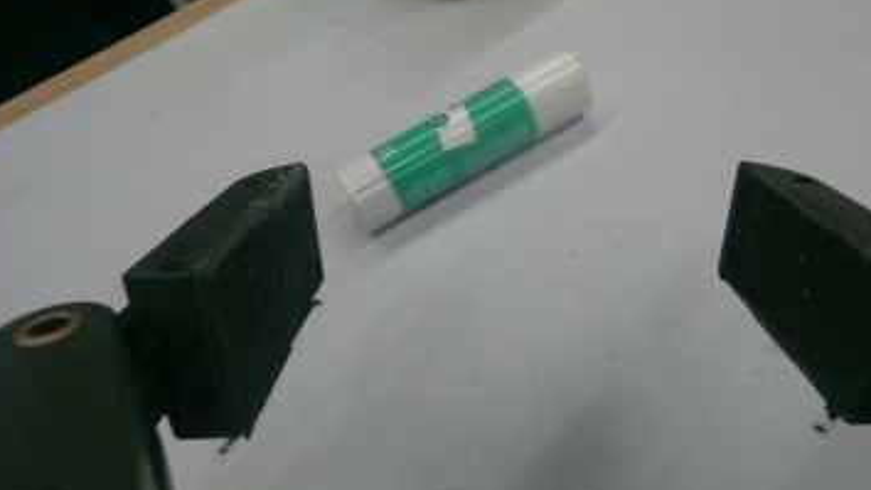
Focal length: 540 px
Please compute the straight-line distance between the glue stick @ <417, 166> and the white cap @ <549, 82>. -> 0.057 m.
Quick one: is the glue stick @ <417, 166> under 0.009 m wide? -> No.
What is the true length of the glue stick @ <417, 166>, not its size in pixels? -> 0.095 m.
